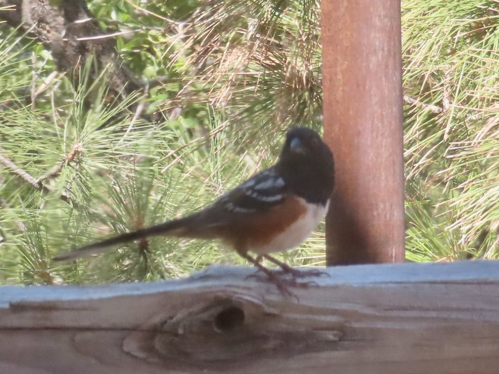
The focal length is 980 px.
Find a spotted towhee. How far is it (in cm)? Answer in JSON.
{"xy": [257, 207], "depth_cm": 62.2}
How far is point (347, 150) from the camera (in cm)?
62.5
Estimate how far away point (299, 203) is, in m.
0.618
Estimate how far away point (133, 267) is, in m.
0.727
